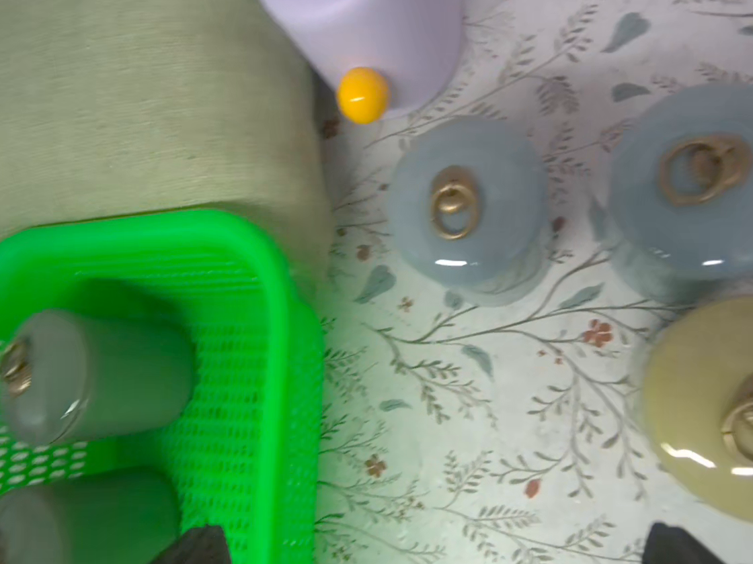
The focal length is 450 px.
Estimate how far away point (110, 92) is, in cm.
26.2
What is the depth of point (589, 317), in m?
0.28
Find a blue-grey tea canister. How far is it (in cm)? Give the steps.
Pixel: (720, 166)
Opposite edges: (671, 94), (750, 274)
Apparent size = √((750 - 671)² + (274 - 94)²) = 197 px
Real size ≈ 7.8 cm
Depth = focal length · real size / apparent size = 450 · 7.8 / 197 = 17.8 cm
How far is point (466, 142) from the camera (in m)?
0.22
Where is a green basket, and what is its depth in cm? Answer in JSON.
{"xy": [191, 266], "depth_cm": 29.6}
